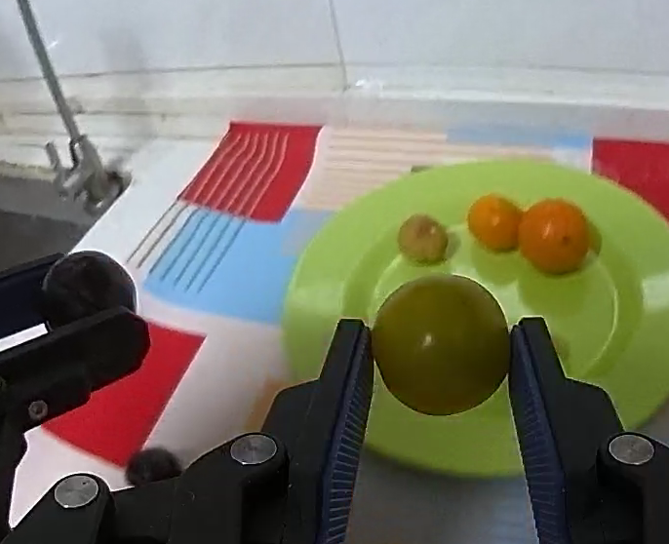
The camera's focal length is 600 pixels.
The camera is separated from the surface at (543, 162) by 35.9 centimetres.
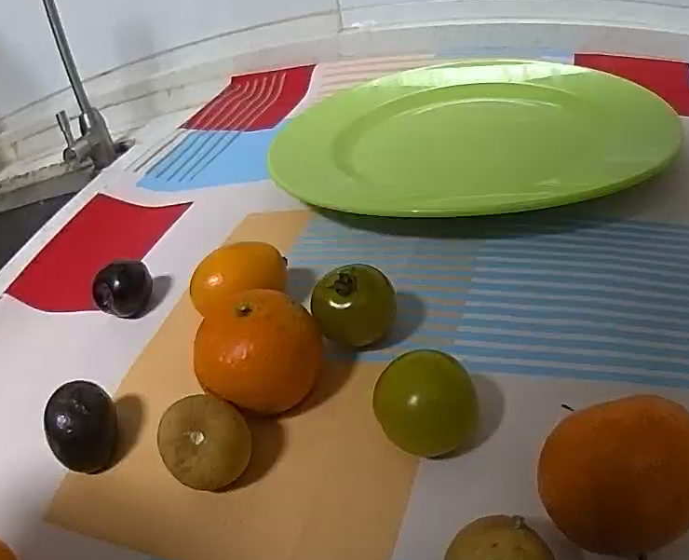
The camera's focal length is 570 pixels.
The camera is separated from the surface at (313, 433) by 16.7 centimetres.
